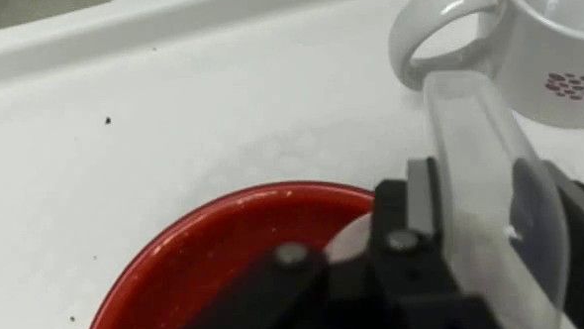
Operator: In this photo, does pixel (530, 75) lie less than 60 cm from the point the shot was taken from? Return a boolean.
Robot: true
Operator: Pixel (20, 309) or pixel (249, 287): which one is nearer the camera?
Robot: It looks like pixel (249, 287) is nearer.
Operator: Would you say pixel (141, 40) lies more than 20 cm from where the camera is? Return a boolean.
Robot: true
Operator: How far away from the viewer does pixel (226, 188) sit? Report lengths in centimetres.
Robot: I'd say 33.8 cm.
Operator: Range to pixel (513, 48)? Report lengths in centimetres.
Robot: Somewhere near 26.1 cm.
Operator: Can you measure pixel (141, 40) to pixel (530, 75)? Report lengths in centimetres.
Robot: About 18.6 cm, straight-line.
